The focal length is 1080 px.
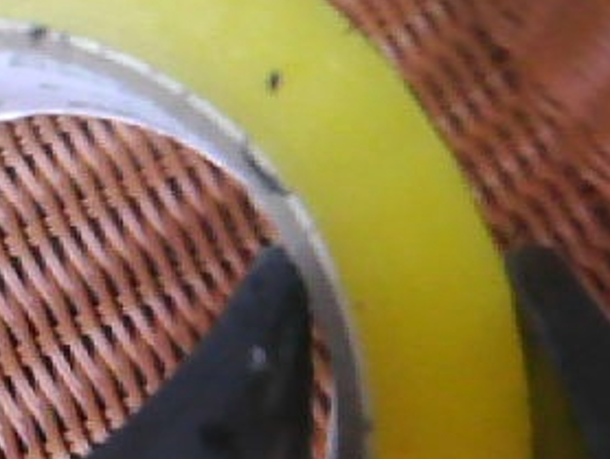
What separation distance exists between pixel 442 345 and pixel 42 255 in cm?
18.4

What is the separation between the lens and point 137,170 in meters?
0.265

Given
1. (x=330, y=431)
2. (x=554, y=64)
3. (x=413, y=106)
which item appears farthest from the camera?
(x=554, y=64)

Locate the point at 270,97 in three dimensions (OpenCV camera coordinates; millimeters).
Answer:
(-3, -12, 101)

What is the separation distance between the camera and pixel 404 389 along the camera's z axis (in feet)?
0.327

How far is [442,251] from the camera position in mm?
101

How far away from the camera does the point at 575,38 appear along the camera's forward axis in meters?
0.221

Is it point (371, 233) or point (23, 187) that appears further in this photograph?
point (23, 187)

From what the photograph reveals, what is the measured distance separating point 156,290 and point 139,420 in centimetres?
18.1

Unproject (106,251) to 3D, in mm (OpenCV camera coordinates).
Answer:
(-47, 5, 266)

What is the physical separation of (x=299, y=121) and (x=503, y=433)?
0.034 meters

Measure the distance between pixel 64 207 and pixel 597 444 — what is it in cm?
20.7

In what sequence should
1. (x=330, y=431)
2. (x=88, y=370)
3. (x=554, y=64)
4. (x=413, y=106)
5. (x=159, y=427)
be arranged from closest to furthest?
(x=159, y=427) → (x=413, y=106) → (x=330, y=431) → (x=554, y=64) → (x=88, y=370)

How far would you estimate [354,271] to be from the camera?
10.0 cm

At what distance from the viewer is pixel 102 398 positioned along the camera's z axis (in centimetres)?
26.6

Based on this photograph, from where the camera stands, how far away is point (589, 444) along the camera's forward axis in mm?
82

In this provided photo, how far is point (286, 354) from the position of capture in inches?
3.88

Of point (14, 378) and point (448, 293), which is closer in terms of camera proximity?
point (448, 293)

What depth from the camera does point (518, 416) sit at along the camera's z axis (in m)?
0.100

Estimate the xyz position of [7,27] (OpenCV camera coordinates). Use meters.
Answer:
(-0.027, -0.019, 0.100)

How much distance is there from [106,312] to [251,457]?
18.4 cm

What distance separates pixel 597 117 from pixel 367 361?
0.472ft
